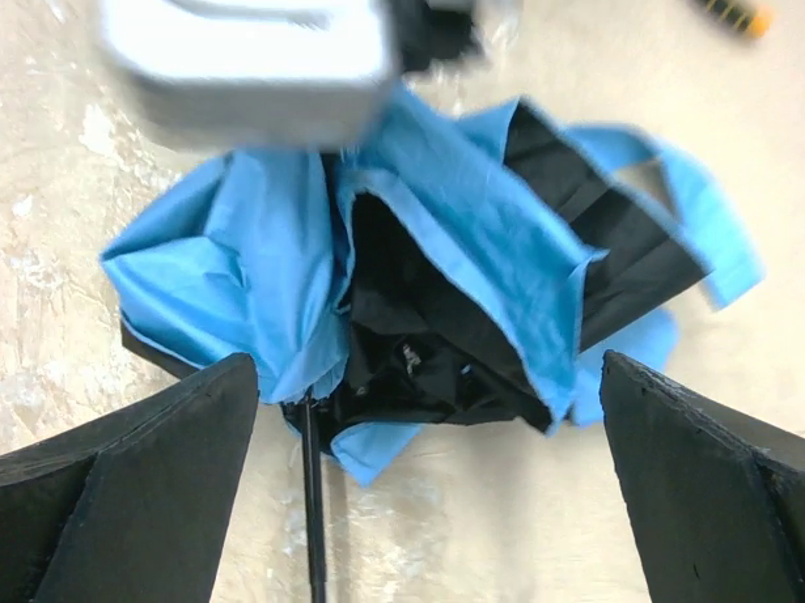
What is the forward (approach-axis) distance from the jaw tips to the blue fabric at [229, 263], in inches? about 2.6 inches
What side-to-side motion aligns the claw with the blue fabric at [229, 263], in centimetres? left 7.2 centimetres
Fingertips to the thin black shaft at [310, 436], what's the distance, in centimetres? about 11.8 centimetres
